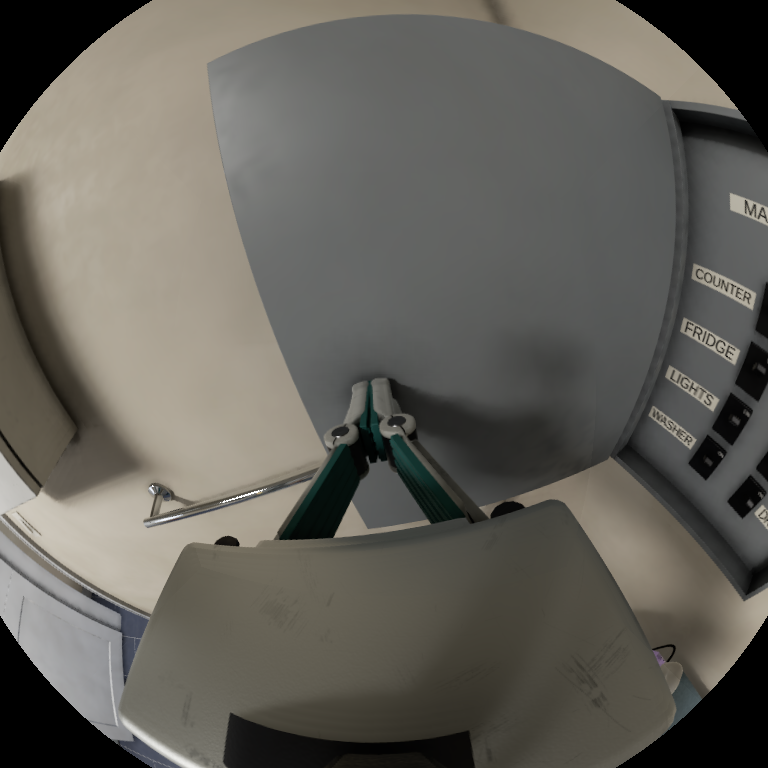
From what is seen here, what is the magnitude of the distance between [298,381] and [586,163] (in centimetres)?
25.2

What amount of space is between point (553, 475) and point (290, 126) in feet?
1.359

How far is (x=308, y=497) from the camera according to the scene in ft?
0.288

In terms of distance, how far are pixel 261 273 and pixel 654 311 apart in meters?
0.336

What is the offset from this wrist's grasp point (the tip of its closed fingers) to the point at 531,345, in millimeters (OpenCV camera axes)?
(114, -42, 4)

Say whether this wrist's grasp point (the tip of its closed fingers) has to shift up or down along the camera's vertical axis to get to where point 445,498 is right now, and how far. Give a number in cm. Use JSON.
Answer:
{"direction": "down", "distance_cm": 2.1}

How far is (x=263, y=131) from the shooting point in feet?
0.288

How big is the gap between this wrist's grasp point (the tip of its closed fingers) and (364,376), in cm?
2.2

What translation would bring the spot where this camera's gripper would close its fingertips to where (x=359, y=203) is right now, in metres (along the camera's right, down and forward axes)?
(-0.006, -0.108, -0.053)

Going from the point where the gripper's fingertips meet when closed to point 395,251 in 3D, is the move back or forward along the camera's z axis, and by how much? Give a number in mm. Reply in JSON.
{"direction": "back", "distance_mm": 36}

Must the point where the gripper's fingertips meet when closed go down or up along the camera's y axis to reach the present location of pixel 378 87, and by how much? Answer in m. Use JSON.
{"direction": "up", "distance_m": 0.169}

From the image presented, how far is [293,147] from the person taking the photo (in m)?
0.097

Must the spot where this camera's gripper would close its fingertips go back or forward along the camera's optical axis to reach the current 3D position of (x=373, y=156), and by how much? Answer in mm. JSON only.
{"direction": "back", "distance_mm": 67}

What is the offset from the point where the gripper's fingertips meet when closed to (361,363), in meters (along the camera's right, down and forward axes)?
(-0.008, -0.027, 0.002)

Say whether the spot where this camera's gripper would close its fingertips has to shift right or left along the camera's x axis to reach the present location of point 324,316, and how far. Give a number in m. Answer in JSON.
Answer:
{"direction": "left", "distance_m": 0.029}

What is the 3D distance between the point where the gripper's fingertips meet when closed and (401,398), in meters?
0.028

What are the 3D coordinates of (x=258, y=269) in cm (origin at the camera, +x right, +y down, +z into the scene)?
(-7.1, -6.5, 13.3)

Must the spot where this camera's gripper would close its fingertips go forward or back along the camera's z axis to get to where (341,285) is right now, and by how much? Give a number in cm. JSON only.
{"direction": "back", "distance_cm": 2.7}

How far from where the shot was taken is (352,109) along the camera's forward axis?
0.087 meters

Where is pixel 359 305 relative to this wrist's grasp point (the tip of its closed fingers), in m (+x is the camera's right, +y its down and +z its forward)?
(-0.008, -0.060, -0.020)
